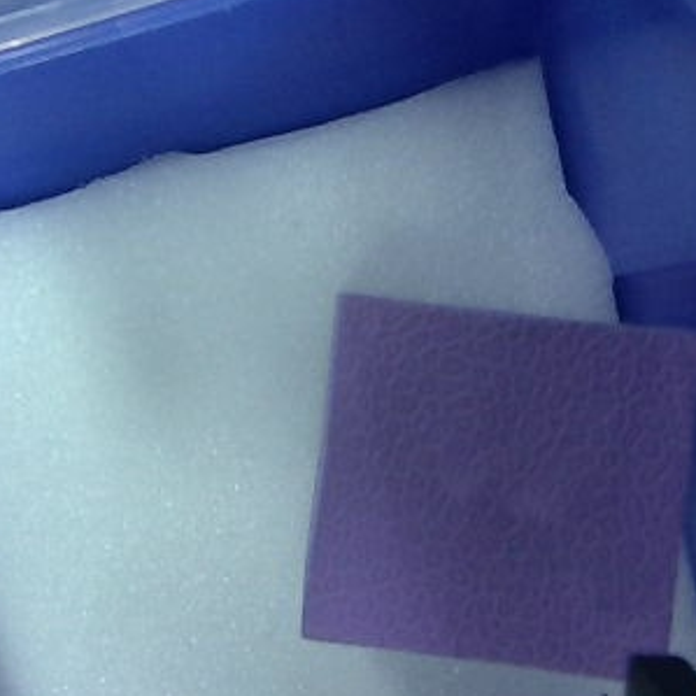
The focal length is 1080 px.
For a 0.1 m opening, is the purple block narrow enough? Yes or no?
Answer:
yes
What is the distance between the camera and the purple block? Answer in a sentence.
Answer:
It's 0.180 m away.
